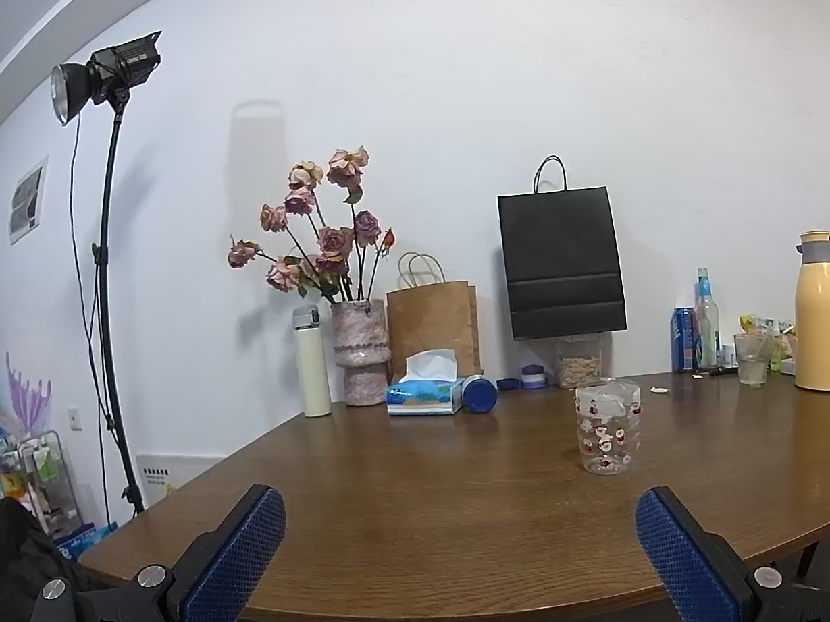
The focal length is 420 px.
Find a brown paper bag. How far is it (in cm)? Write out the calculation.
Location: (426, 316)
Opposite edges: (390, 334), (477, 327)
Size in the image = √((477 − 390)² + (334 − 327)²) = 87 px
Actual size ≈ 20.8 cm
Distance from the camera = focal length × actual size ÷ size in the image = 420 × 20.8 ÷ 87 = 100.4 cm
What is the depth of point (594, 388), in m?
0.437
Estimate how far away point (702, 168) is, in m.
0.925
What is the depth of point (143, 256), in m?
1.005
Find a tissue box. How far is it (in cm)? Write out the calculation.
Location: (415, 396)
Opposite edges: (385, 397), (460, 397)
Size in the image = 460 − 385 = 75 px
Actual size ≈ 14.6 cm
Distance from the camera = focal length × actual size ÷ size in the image = 420 × 14.6 ÷ 75 = 81.8 cm
